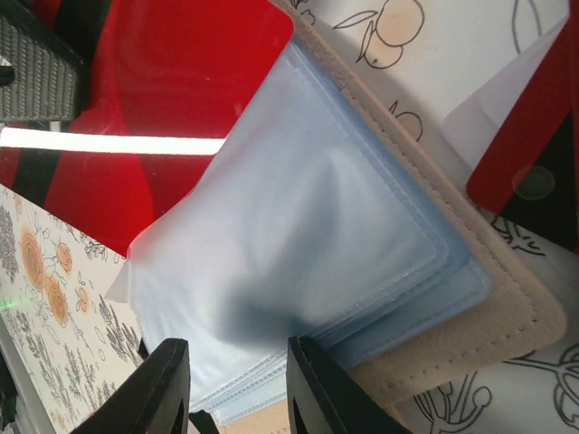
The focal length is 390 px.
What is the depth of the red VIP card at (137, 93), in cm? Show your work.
Actual size ≈ 3.6 cm
Endpoints: (93, 60), (214, 152)
Size in the image = √((214 - 93)² + (152 - 60)²) = 152 px
Distance = focal length · actual size / size in the image = 390 · 3.6 / 152 = 9.2 cm
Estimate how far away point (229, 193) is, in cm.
9.7
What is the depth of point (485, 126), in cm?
6.7
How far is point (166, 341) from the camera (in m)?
0.087
